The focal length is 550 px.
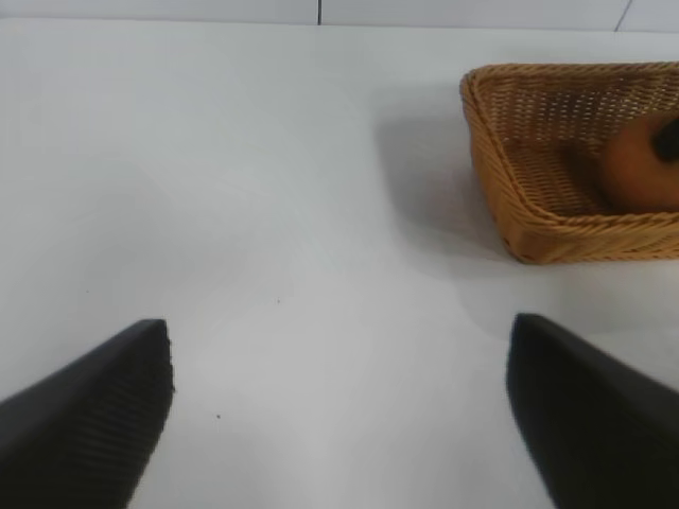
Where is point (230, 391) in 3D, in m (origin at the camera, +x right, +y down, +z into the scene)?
(-0.079, 0.104, 0.378)

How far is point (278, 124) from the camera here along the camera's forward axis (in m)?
0.56

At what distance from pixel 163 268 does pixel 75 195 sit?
0.12m

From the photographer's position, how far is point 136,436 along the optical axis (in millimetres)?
105

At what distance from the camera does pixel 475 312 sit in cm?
43.5

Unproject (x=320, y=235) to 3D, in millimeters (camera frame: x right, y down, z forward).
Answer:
(-22, -4, 473)

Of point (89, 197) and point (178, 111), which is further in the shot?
point (178, 111)

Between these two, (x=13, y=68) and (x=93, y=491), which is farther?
(x=13, y=68)

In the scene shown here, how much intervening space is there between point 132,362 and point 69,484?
0.03 meters

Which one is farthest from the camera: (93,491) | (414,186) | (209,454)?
(414,186)

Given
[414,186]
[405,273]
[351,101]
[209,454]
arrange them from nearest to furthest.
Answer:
[209,454] → [405,273] → [414,186] → [351,101]

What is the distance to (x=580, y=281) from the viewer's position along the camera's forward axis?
18.13 inches

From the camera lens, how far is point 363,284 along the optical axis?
1.455 feet

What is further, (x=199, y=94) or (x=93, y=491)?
(x=199, y=94)

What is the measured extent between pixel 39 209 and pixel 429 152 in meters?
0.36

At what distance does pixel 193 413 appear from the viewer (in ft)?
1.20

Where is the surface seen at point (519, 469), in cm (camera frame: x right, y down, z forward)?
(11.3, 14.9, 36.0)

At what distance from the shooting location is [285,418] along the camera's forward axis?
36.9 cm

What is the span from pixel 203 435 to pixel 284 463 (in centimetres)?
5.7

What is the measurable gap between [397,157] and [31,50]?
1.382 ft

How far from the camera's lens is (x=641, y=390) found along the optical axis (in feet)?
0.28

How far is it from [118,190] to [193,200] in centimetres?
6.7

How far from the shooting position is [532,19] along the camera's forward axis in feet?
2.32
